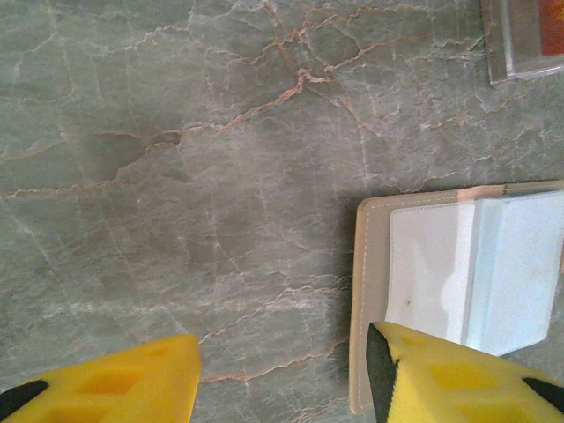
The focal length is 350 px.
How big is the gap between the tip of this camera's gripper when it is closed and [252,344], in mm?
65

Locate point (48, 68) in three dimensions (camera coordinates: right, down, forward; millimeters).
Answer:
(-73, -46, 109)

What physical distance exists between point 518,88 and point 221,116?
0.16 meters

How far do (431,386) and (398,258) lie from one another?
0.340ft

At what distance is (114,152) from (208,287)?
2.47 inches

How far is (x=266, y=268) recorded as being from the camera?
0.15 meters

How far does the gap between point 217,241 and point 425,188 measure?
106mm

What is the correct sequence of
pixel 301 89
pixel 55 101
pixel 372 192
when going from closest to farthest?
pixel 55 101 → pixel 301 89 → pixel 372 192

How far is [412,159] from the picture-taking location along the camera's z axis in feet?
0.55

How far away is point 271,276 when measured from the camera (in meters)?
0.15

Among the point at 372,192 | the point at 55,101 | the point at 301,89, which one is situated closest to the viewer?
the point at 55,101

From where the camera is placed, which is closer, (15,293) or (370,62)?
(15,293)

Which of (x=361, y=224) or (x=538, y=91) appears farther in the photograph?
(x=538, y=91)

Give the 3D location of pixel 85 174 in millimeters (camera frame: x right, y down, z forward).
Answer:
(-66, -13, 118)

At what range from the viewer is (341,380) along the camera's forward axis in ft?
0.58

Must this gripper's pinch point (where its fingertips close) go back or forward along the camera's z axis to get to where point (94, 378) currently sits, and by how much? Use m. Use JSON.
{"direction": "back", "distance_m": 0.024}

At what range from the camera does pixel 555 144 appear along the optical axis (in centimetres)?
20.2

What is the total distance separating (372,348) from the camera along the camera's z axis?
87 millimetres

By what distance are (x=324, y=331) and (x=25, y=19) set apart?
0.539ft

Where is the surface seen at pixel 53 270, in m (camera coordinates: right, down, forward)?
(-0.078, 0.020, 0.119)

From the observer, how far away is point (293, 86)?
0.14 m

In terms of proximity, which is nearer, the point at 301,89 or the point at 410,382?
the point at 410,382

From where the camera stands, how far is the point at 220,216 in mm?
137

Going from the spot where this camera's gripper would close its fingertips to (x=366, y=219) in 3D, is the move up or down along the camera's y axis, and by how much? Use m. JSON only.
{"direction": "up", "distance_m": 0.032}

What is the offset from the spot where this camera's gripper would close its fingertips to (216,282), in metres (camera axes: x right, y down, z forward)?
(-0.026, -0.006, 0.048)

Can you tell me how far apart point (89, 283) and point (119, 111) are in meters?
0.06

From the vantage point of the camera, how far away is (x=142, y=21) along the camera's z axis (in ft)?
0.38
